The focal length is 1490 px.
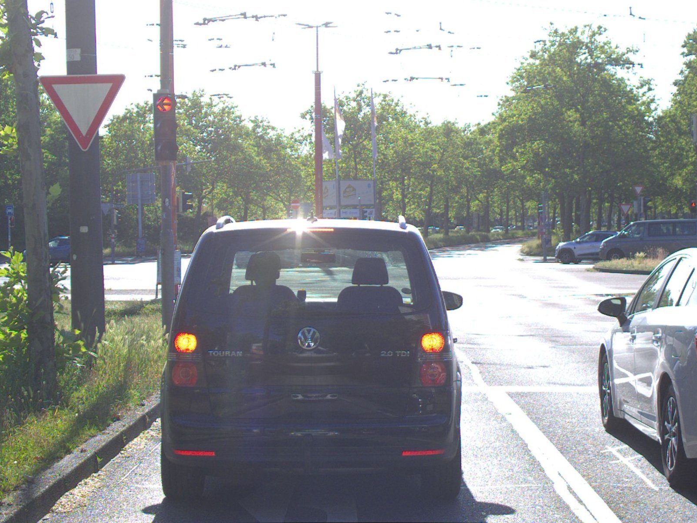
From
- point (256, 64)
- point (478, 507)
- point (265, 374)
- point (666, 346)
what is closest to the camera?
point (265, 374)

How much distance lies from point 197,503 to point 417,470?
4.25 feet

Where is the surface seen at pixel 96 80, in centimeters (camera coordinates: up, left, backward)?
(174, 245, -1448)

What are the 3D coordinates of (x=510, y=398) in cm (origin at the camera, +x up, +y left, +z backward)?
(-129, -154, -1420)

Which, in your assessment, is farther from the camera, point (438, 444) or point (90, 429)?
point (90, 429)

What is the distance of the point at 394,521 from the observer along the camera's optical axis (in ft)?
26.7

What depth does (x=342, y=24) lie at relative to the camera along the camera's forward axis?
261 feet

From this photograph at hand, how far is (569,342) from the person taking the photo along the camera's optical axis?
22110 millimetres

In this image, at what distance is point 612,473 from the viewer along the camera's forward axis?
9.73m

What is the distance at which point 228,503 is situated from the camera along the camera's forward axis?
8.30 m

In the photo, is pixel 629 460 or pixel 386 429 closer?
pixel 386 429

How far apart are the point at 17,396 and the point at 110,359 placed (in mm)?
1879

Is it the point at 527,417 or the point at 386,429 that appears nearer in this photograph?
the point at 386,429

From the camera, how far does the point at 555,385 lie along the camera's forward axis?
51.2 ft

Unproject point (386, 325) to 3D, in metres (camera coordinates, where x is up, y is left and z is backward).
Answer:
(-0.34, -0.20, -7.95)

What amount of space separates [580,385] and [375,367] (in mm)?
7945

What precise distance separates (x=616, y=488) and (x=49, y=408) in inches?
191

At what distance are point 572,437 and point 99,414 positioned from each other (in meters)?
3.61

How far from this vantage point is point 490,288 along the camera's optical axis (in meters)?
42.1

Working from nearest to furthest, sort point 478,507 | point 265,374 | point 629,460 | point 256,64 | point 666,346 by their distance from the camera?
point 265,374
point 478,507
point 666,346
point 629,460
point 256,64

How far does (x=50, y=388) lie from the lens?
12.0 meters

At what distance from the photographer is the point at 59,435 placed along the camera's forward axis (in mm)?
10252

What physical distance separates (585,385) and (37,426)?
22.6 feet
